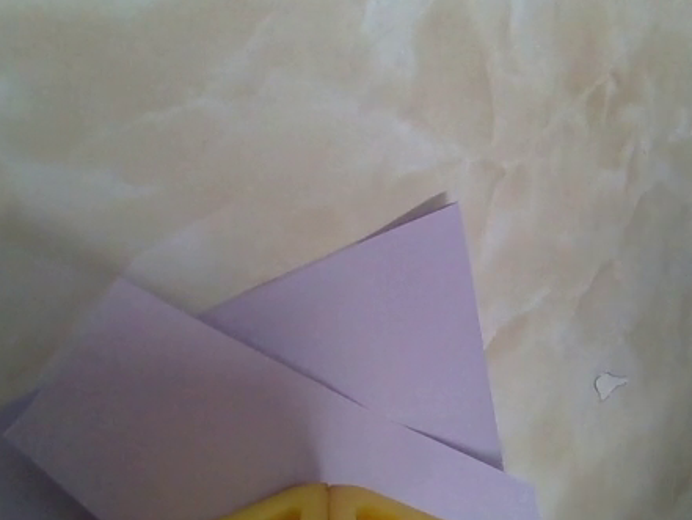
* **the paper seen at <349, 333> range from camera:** 9.6 cm
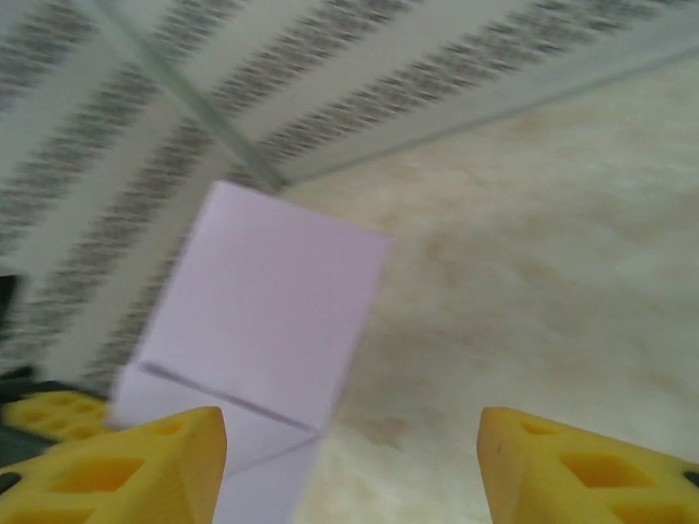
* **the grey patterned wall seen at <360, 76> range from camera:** 67.3 cm
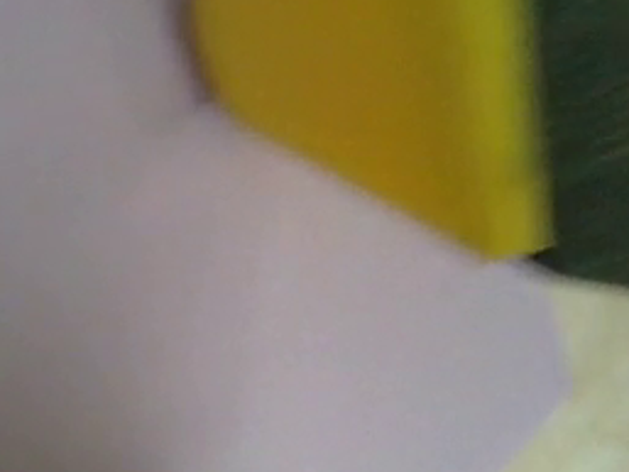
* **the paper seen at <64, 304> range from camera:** 9.5 cm
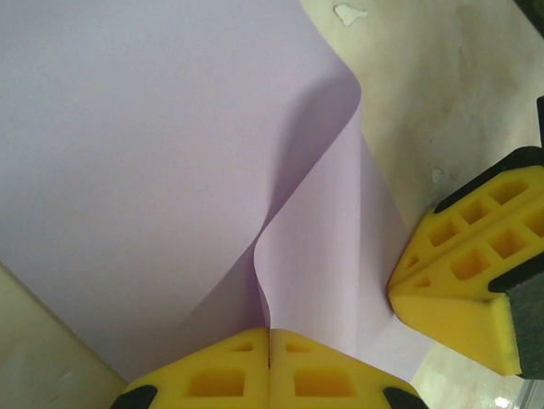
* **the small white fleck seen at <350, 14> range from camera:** 12.1 cm
